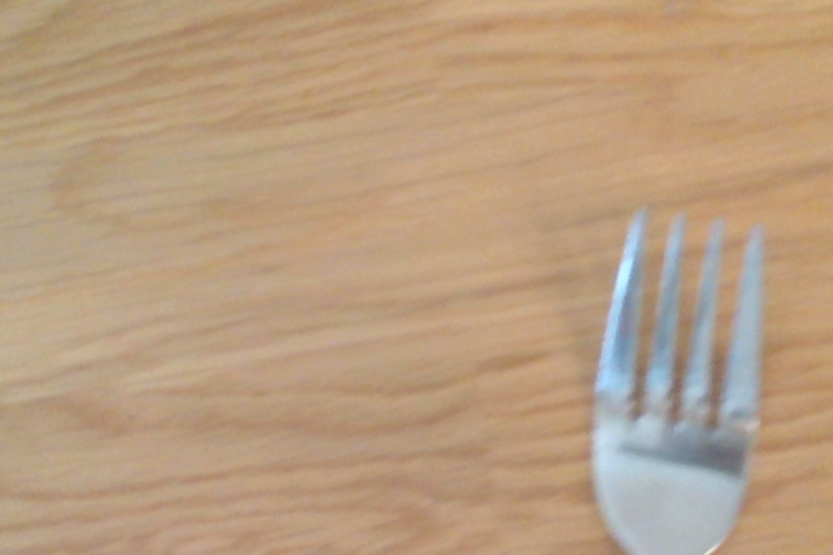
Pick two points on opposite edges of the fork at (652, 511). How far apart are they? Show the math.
Actual size ≈ 2.3 cm
Endpoints: (599, 508), (736, 516)
Apparent size = sqrt((736 - 599)^2 + (516 - 508)^2) = 137 px
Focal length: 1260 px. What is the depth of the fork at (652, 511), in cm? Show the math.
Depth = focal length * actual size / apparent size = 1260 * 2.3 / 137 = 21.2 cm
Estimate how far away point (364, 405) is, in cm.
23.3
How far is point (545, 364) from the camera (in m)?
0.229
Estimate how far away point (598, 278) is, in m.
0.229
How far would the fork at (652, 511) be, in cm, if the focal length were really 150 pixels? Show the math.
Depth = focal length * actual size / apparent size = 150 * 2.3 / 137 = 2.5 cm
